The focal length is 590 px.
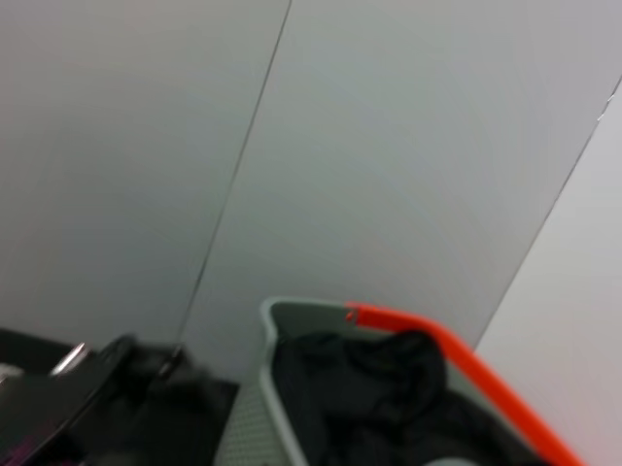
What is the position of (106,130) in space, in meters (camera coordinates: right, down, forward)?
(-0.224, -0.111, 0.628)

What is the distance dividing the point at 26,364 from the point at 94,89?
31.0 centimetres

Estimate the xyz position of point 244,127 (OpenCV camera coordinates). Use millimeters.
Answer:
(-80, -118, 644)

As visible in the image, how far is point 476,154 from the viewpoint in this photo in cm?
68.6

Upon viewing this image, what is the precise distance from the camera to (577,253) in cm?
65.9

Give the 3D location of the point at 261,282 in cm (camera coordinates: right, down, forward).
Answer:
(-6.8, 5.8, 71.7)

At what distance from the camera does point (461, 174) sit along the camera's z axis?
69.1 cm

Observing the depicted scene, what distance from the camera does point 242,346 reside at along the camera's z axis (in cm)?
74.8

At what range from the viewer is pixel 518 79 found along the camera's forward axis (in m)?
0.664

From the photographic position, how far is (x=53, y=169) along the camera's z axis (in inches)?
25.06

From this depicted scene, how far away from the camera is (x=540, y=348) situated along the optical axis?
2.178 feet

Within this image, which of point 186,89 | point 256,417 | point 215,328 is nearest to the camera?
point 256,417

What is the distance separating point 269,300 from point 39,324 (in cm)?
30.1

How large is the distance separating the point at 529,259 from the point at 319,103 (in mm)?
327

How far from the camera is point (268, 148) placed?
655mm

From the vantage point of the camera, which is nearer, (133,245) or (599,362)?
(599,362)

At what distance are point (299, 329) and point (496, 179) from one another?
29.3cm

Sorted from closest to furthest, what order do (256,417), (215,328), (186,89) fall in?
(256,417), (186,89), (215,328)

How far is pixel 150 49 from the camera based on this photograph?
0.604 m

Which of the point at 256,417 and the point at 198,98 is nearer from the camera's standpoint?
the point at 256,417

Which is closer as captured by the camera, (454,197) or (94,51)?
(94,51)

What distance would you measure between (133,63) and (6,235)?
0.241 metres

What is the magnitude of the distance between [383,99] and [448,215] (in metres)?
0.162
